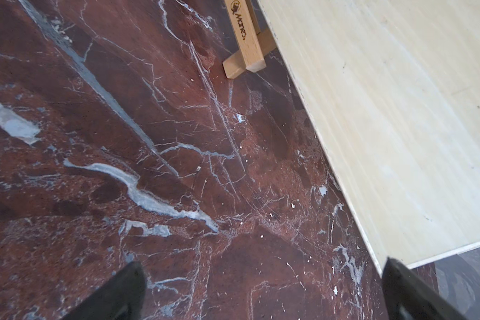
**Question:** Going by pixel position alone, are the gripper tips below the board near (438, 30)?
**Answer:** yes

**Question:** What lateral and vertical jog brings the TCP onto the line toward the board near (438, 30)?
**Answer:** right: 0.135 m / up: 0.074 m

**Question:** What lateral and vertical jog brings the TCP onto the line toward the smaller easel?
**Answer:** left: 0.007 m / up: 0.062 m

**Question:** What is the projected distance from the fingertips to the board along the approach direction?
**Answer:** 0.134 m

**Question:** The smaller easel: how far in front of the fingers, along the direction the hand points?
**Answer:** 0.189 m

